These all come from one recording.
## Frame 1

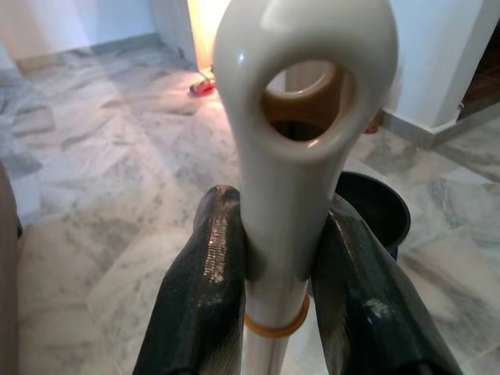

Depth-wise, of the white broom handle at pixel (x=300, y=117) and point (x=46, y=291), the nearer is the white broom handle at pixel (x=300, y=117).
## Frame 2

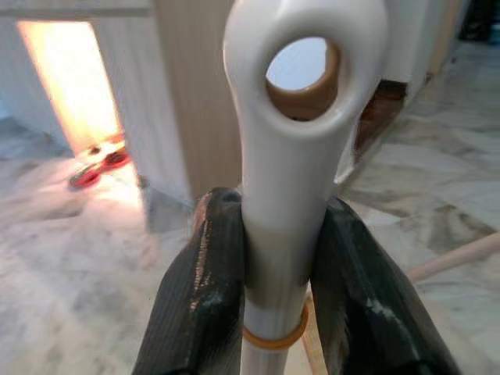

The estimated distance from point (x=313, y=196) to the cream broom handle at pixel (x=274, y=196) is 0.9 centimetres.
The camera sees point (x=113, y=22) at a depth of 101.4 centimetres.
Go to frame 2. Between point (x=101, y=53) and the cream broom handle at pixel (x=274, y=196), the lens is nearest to the cream broom handle at pixel (x=274, y=196).
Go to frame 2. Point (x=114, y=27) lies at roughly 102.2 centimetres from the camera.
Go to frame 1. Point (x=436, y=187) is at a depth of 116.7 centimetres.
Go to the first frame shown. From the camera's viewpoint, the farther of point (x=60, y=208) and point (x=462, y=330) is point (x=60, y=208).
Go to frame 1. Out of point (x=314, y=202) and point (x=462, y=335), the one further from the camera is point (x=462, y=335).
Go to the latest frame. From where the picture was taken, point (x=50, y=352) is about 88.4 centimetres away.
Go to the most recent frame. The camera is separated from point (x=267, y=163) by 6.5 centimetres.
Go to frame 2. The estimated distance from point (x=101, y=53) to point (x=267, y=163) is 129.7 centimetres.
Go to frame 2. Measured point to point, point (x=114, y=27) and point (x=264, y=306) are 116.9 centimetres apart.
